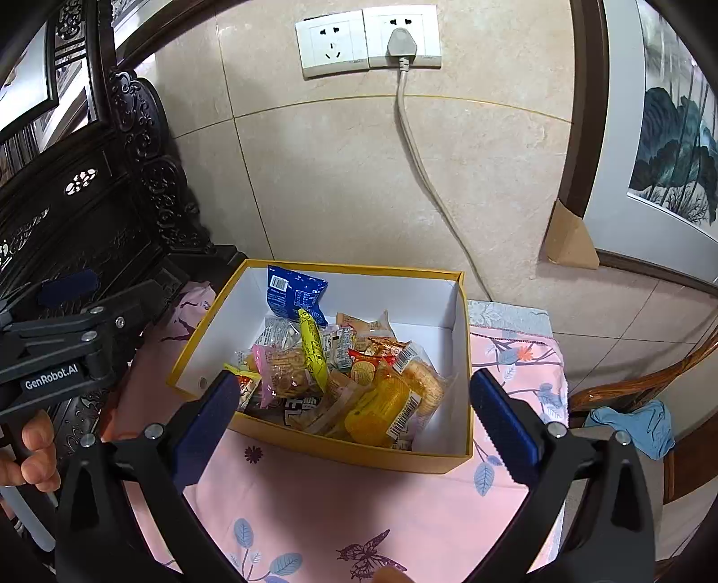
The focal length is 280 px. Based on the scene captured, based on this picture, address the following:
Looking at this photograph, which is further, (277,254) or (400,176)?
(277,254)

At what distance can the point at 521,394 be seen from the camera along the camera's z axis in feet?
1.056

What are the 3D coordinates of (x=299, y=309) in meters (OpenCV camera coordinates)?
(-0.083, 0.023, 0.397)

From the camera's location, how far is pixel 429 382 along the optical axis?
0.308 metres

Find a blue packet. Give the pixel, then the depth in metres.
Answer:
(294, 289), 0.390 metres

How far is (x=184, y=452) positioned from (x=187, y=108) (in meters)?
0.500

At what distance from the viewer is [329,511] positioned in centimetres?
24.6

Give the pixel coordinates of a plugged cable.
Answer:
(402, 50)

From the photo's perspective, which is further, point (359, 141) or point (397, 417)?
point (359, 141)

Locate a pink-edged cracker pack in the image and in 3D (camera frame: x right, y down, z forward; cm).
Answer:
(278, 370), at (-9.7, 9.6, 32.5)

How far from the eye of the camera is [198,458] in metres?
0.069

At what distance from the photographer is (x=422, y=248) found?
1.386 feet

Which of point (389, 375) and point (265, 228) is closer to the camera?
point (389, 375)

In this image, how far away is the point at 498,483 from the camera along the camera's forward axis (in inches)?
9.51

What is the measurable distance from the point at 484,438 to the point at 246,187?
1.717ft

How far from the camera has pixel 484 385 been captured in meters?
0.098

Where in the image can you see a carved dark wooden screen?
(90, 202)

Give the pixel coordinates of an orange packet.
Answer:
[382, 411]

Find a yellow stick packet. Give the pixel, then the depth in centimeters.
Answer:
(312, 348), 32.4 centimeters

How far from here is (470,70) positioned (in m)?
0.220

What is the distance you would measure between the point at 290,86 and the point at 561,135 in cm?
36.0

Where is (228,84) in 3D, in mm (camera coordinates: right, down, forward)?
(-189, -309, 287)

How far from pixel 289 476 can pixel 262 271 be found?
0.297 meters
